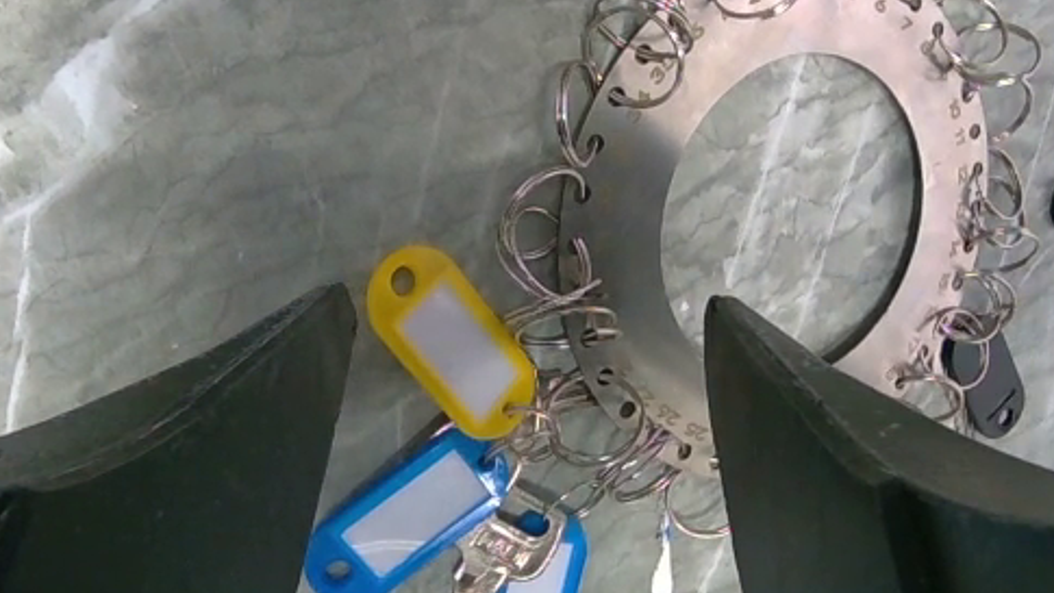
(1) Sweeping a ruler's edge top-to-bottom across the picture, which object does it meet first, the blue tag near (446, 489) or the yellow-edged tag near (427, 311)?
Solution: The yellow-edged tag
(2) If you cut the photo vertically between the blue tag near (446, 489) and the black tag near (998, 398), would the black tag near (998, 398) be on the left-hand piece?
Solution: No
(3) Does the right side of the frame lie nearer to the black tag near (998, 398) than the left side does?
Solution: Yes
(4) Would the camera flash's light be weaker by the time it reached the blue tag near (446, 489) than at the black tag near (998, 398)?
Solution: No
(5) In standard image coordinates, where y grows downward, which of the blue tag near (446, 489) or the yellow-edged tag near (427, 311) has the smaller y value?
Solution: The yellow-edged tag
